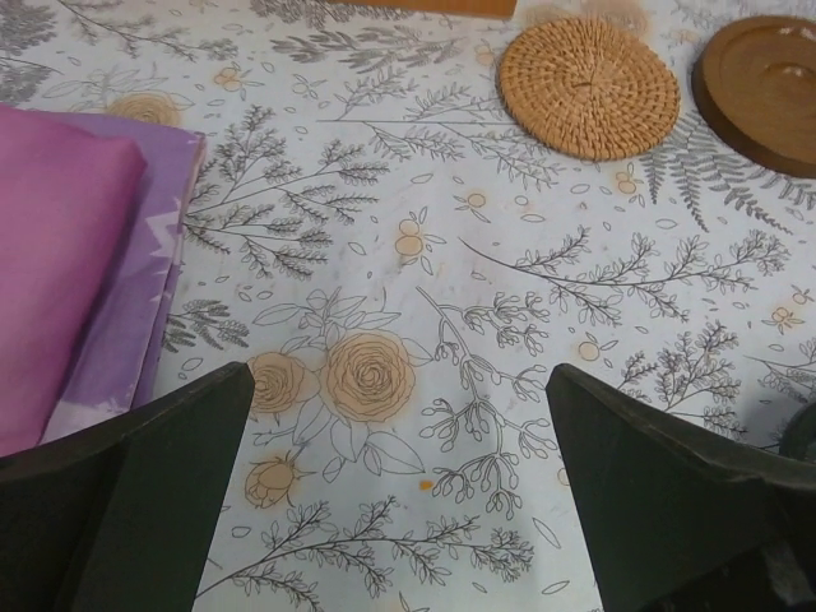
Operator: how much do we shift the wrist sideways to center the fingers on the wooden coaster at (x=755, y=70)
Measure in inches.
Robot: Right 7.8 in
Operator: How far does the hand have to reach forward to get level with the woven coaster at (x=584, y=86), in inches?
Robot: About 7.3 in
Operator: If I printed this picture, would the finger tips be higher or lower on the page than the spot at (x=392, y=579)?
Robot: Higher
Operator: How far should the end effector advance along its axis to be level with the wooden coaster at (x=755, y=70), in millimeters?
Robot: About 198 mm
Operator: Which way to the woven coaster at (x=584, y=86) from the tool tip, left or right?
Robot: Right
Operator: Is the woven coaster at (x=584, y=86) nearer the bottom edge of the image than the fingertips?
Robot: No
